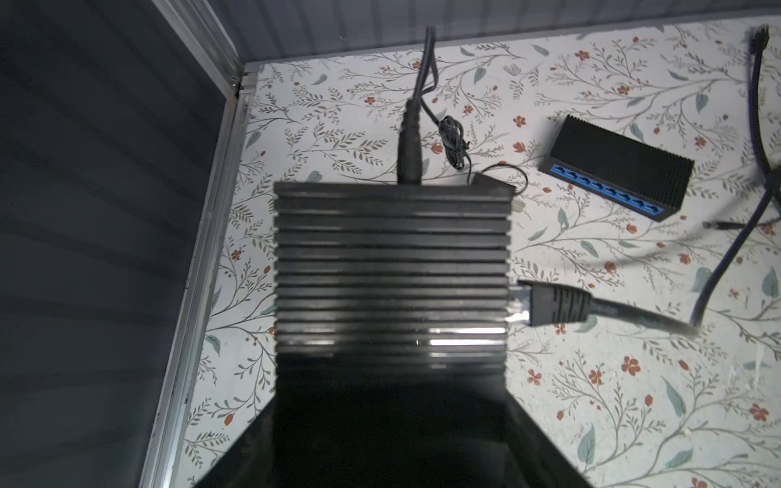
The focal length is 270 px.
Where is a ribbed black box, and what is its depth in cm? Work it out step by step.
Pixel: (633, 173)
Opposite edges: (606, 197), (627, 138)
Apparent size = sqrt((627 - 606)^2 + (197 - 138)^2) = 63 px
True size ≈ 6.9 cm
Distance from the camera = focal length * true size / apparent size = 270 * 6.9 / 63 = 29.6 cm
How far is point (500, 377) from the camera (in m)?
0.08
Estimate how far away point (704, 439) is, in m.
0.25
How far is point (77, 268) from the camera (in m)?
0.26
